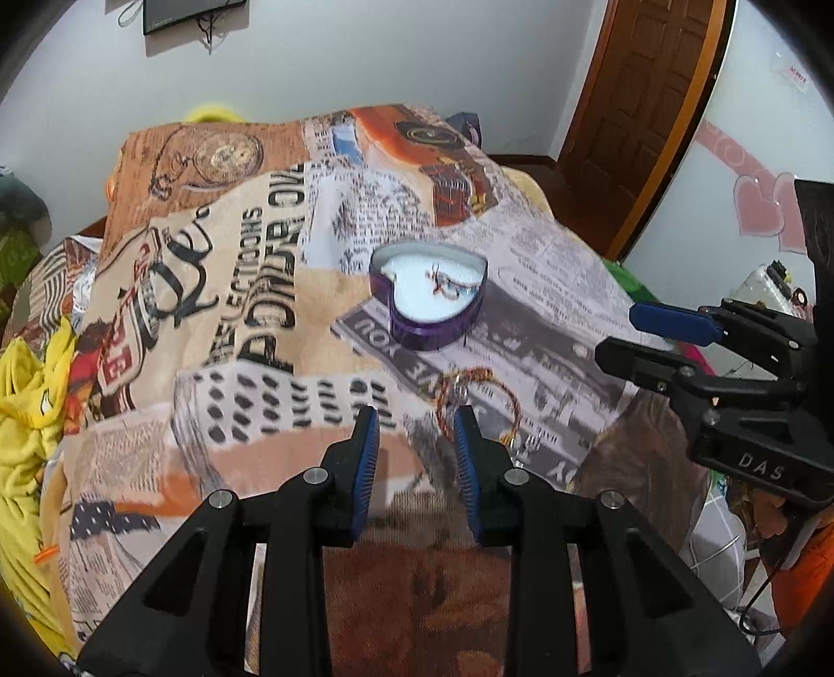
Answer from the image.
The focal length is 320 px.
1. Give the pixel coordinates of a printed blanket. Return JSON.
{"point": [234, 291]}
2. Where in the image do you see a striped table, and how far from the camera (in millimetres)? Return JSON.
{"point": null, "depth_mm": null}
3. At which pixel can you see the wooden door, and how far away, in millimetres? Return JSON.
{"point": [641, 104], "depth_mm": 1082}
